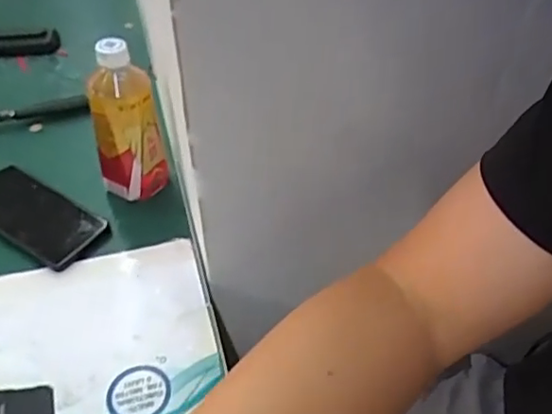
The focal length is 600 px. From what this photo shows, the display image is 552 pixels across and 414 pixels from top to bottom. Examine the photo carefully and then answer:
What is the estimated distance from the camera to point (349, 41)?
42.5 centimetres

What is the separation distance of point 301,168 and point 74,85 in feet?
1.515

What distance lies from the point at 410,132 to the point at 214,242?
0.729 ft

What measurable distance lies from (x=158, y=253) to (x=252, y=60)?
0.291 m

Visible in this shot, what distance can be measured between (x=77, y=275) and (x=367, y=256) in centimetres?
31.4

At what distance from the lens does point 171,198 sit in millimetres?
732

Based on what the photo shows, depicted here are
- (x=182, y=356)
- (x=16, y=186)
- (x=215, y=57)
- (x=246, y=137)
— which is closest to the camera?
(x=215, y=57)

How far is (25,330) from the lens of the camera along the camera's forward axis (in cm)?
59.5

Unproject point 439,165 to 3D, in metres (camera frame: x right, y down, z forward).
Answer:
(0.168, -0.042, 0.601)

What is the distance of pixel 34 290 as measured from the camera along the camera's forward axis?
62.4 cm

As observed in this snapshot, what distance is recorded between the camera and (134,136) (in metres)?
0.644

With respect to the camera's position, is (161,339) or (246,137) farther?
(161,339)

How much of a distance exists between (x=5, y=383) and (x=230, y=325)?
22.9 cm

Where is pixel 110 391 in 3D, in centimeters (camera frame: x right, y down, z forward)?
(-14.9, 16.7, 54.9)

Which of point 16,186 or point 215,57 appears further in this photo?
point 16,186

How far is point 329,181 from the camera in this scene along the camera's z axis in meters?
0.592

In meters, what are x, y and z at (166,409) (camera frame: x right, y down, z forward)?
(-0.096, 0.180, 0.536)

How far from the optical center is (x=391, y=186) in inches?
24.15

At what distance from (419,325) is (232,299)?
0.362 metres

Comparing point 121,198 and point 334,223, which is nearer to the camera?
point 334,223

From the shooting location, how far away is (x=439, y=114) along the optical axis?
0.547 metres

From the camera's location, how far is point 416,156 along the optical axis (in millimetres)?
586

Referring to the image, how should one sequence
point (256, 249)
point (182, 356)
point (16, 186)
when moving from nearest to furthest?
point (182, 356)
point (256, 249)
point (16, 186)
